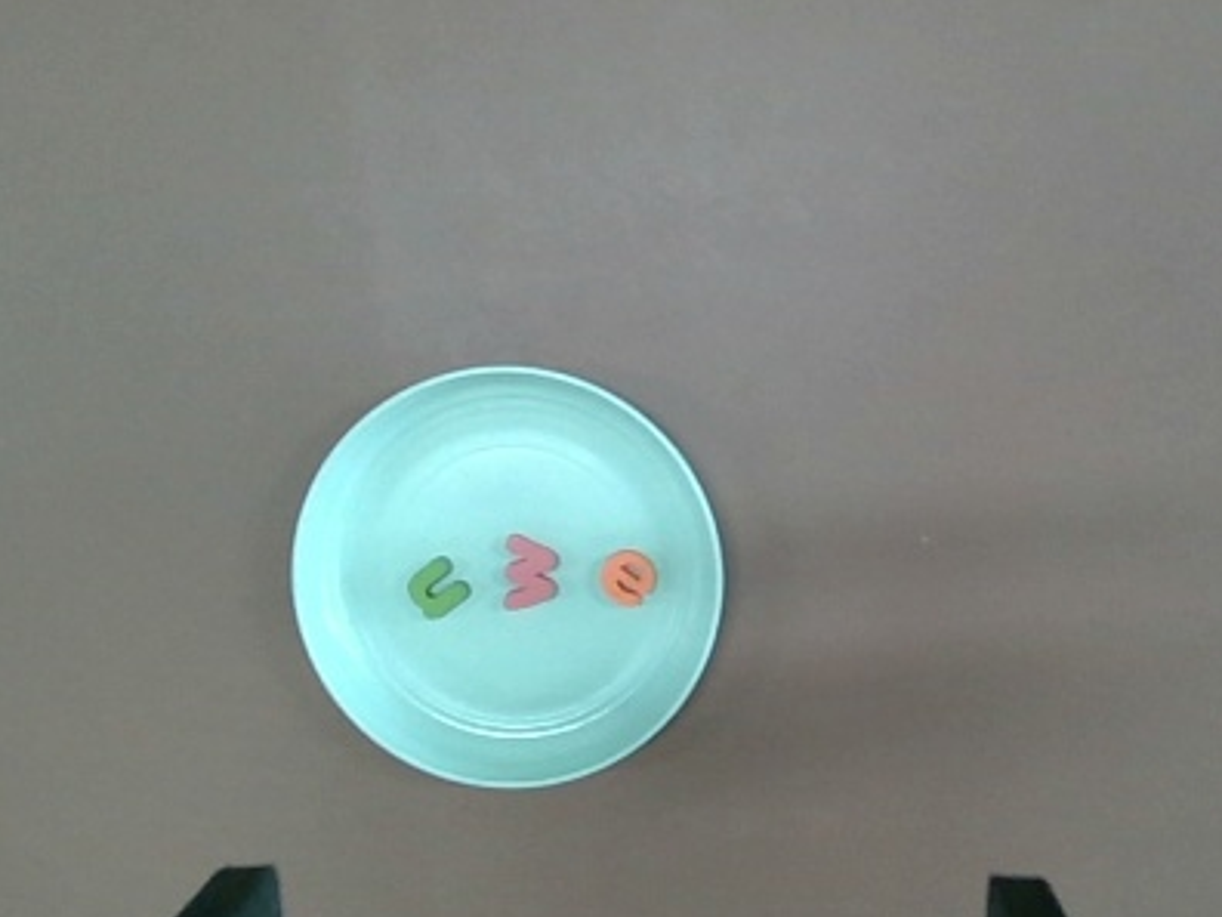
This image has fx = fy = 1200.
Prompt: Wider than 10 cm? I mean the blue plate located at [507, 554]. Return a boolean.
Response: true

